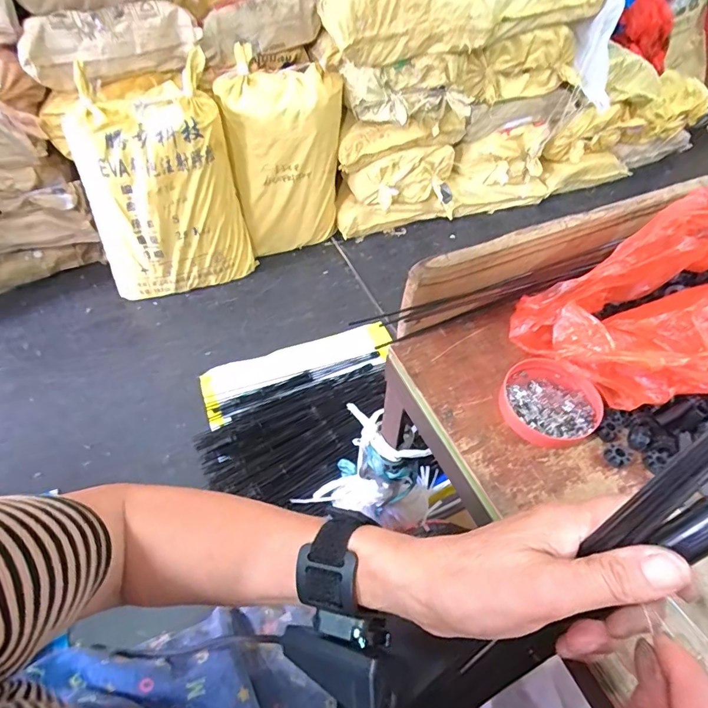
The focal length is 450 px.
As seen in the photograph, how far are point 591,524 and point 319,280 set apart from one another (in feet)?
4.861

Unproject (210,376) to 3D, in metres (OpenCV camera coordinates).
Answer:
(-0.436, 0.069, 1.371)

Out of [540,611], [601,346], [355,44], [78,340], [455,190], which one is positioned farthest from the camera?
[455,190]

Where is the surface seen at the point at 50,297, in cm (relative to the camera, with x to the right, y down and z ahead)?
(-105.2, -19.7, 156.4)

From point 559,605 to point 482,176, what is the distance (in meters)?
1.757

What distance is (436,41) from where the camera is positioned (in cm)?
121.4

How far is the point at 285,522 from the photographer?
27.3cm

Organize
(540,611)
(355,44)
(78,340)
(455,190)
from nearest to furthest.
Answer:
(540,611) → (355,44) → (78,340) → (455,190)

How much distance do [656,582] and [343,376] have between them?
114.8 cm

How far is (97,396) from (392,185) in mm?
1189

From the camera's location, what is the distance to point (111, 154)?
3.858 feet

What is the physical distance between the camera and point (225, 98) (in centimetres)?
123.1

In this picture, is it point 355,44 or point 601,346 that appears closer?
point 601,346

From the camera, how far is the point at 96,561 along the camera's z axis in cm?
25.9

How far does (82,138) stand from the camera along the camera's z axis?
1.155 m

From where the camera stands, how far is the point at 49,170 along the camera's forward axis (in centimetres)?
143.8

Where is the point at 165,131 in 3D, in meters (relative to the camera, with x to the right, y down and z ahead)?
(-0.472, -0.559, 1.129)

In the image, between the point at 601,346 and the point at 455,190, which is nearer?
the point at 601,346

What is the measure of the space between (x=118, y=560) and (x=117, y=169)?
1230 millimetres

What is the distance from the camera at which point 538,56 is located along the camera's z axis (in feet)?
4.585

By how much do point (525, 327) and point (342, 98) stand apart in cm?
115.1

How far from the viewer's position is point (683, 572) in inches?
7.22

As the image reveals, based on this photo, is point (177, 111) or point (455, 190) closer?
point (177, 111)
